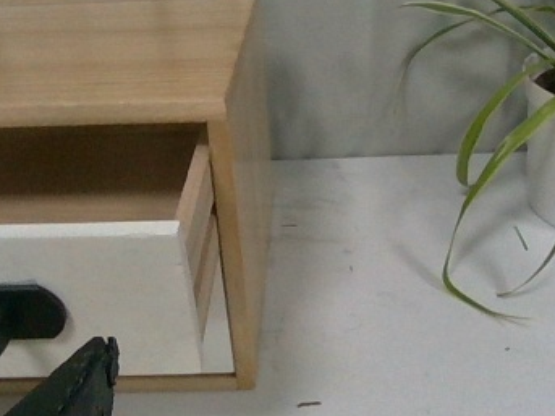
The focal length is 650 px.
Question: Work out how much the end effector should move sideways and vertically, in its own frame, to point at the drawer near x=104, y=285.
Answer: 8.6 centimeters to the left, 9.1 centimeters down.

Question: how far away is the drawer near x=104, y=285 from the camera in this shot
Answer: 25.8 centimeters.

